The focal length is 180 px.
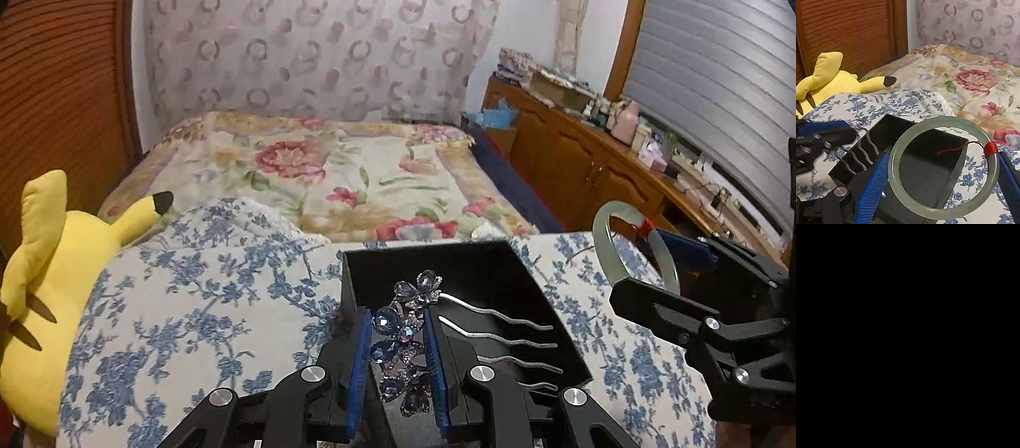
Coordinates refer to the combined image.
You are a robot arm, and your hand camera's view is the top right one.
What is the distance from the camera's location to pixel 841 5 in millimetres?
849

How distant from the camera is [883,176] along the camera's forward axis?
10.7 cm

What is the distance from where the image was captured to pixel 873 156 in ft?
0.877

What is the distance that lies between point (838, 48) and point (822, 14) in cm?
22.7

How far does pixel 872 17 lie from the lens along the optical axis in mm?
1074

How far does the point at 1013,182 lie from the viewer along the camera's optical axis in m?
0.076

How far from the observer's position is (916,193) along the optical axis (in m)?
0.228

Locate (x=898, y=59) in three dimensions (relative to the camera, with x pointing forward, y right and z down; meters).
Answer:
(1.301, -0.078, -0.379)

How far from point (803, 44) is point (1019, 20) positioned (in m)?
1.858

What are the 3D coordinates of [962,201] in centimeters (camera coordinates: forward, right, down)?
(20.8, 6.6, 11.5)

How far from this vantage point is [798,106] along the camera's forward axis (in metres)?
0.590

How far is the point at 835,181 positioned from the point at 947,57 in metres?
1.224

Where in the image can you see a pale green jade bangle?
[895,170]

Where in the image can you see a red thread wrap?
[991, 148]

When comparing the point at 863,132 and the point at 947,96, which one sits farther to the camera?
the point at 947,96

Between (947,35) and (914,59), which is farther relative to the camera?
(947,35)

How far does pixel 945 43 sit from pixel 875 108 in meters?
1.936

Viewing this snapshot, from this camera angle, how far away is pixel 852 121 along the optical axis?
1.204 ft

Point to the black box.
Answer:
(910, 214)

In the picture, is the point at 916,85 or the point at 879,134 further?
the point at 916,85
